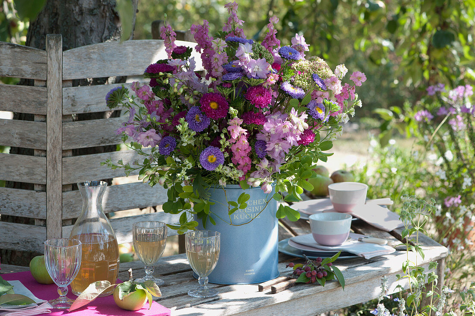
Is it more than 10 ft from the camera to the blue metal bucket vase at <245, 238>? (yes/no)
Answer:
no
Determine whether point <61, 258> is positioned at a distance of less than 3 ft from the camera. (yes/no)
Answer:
no
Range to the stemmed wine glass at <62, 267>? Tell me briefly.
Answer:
Estimated at 4.7 ft.
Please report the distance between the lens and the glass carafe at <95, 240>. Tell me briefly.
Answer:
Roughly 5.0 ft from the viewpoint.
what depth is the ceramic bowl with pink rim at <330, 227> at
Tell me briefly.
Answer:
It's 5.8 ft away.
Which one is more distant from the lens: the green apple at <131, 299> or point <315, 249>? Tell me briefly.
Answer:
Point <315, 249>.
